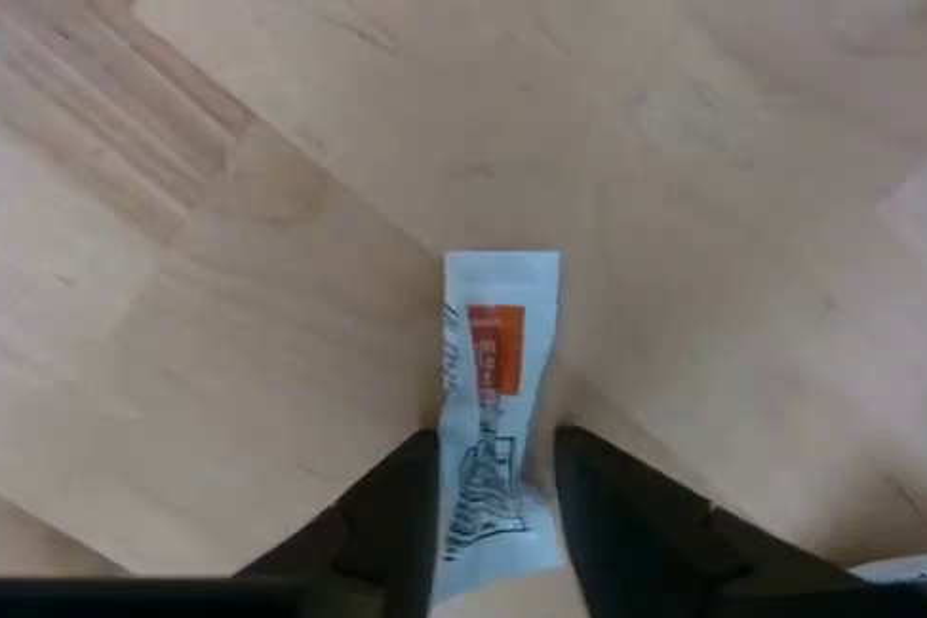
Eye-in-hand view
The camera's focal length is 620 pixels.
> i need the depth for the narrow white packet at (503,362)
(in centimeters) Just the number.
9.7
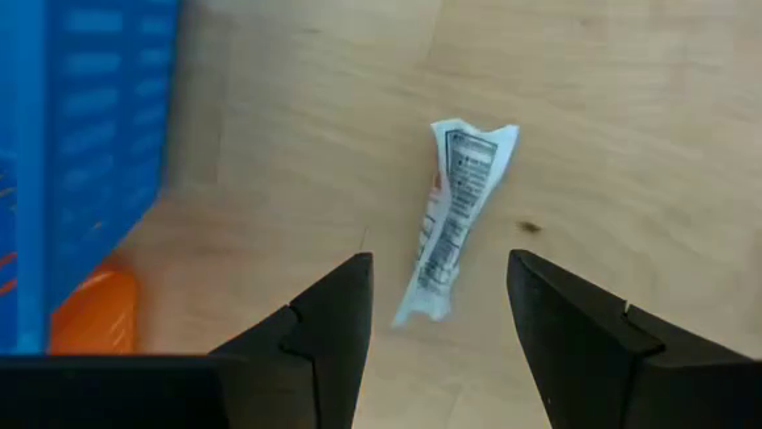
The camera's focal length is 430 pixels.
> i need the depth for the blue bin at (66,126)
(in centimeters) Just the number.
7.2
